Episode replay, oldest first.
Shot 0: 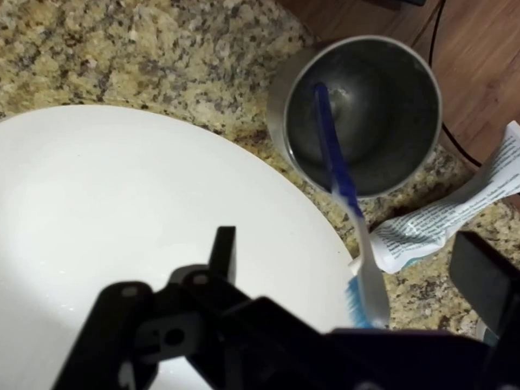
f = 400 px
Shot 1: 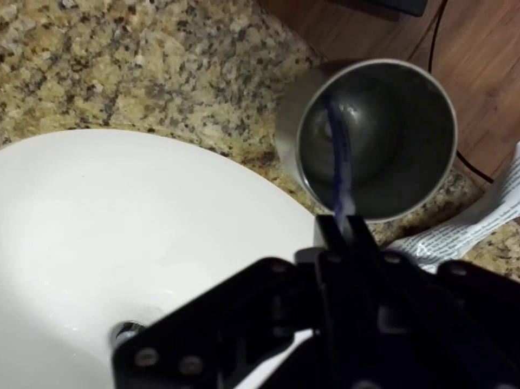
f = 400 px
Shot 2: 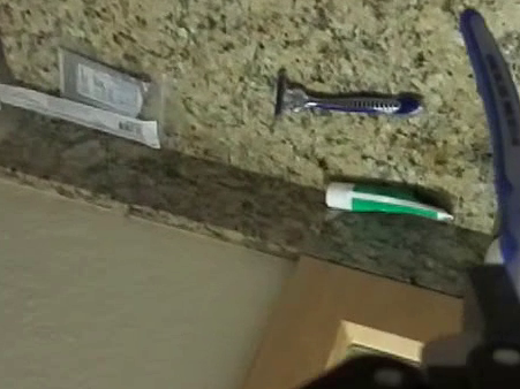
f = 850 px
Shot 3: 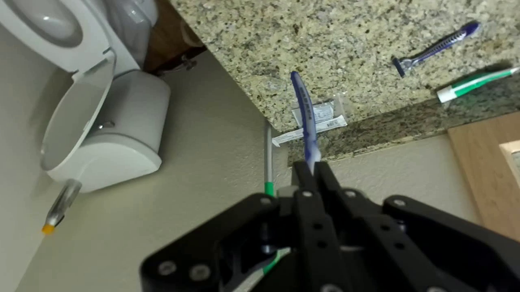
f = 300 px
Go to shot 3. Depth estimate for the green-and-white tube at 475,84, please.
~20.5 in.

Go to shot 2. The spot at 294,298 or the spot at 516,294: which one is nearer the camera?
The spot at 516,294.

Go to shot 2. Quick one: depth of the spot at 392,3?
~25.4 in.

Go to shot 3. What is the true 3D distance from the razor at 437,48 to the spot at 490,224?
~11.2 in.

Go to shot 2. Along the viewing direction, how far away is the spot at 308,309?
~27.7 in.

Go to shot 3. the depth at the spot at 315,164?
~6.4 in.

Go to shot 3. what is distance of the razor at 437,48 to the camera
~19.4 in.

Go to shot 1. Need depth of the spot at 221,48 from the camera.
~11.3 in.

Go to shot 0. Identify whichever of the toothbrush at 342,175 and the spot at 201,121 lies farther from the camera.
The spot at 201,121.

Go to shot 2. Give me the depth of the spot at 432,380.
~4.9 in.

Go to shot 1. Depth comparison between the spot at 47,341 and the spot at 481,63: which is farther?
The spot at 481,63.

